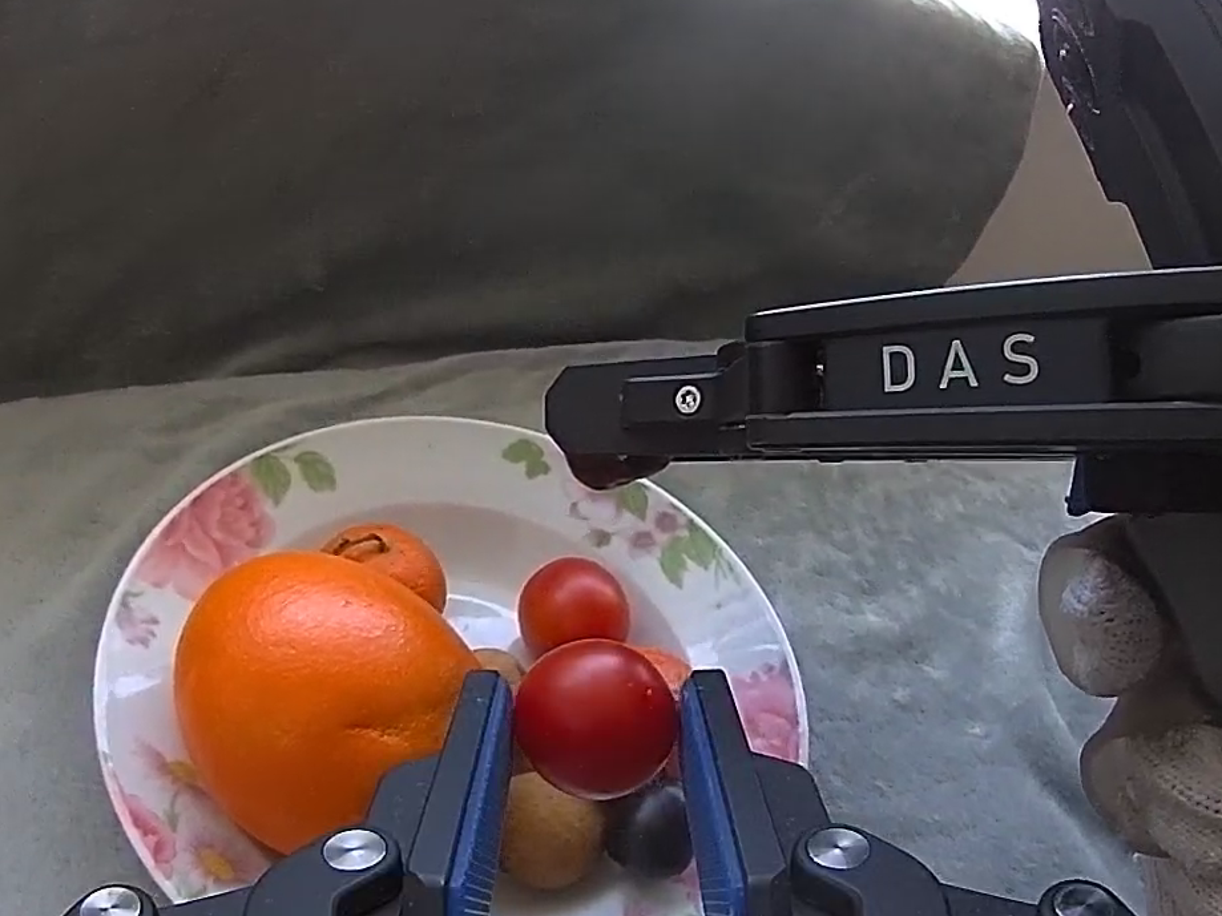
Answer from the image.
Q: Nearer to camera: the fruit plate, or the tomato seen at x=593, y=701?
A: The tomato.
Q: Before I do anything, I need to know how wide the tomato seen at x=593, y=701 is. (Unit: cm)
A: 2 cm.
Q: what is distance between the grey cushion seen at x=149, y=118 and the tomato seen at x=593, y=701
(Unit: cm)
A: 24 cm.
